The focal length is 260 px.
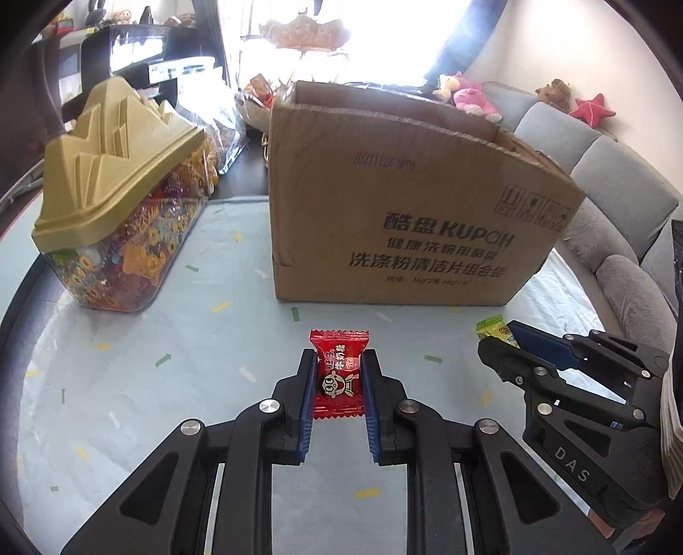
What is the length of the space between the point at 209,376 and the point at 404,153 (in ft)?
0.601

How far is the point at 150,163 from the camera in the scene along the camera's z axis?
0.156 metres

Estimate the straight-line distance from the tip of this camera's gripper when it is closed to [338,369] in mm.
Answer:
18

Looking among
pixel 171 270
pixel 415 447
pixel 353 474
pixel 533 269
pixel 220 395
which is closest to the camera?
pixel 415 447

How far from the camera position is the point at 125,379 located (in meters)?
0.142

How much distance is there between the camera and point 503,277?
0.197 meters

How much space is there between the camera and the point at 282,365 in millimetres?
175

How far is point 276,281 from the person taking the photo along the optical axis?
0.624 ft

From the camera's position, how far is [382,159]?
0.118 metres

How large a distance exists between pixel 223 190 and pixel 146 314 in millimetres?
217

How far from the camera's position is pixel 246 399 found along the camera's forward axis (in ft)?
0.507

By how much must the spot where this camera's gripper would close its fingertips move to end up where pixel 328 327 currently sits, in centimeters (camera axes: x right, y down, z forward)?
(-0.8, -0.7, 7.0)

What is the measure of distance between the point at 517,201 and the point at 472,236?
42 mm

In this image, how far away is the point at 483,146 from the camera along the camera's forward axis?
4.27 inches

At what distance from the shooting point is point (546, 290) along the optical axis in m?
0.267

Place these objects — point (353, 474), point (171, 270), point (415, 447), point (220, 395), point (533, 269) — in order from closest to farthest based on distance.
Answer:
1. point (415, 447)
2. point (353, 474)
3. point (220, 395)
4. point (533, 269)
5. point (171, 270)

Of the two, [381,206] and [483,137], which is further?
[483,137]

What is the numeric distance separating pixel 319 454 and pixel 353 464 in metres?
0.022

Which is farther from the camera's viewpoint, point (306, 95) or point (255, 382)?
point (306, 95)

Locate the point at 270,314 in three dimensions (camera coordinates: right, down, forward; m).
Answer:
(-0.053, 0.019, 0.202)

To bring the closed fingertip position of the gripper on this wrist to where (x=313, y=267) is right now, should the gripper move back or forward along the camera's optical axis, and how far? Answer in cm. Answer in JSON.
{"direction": "forward", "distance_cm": 4.9}

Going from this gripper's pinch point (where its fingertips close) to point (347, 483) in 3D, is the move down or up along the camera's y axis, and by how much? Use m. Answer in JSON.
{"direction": "down", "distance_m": 0.081}

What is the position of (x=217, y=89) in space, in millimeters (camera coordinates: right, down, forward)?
(-228, -381, 351)

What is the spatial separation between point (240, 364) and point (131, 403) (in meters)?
0.093

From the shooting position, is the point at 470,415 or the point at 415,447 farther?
the point at 470,415

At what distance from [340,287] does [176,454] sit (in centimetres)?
16.1

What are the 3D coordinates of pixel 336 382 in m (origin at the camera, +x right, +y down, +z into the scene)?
(-0.001, 0.040, 0.110)
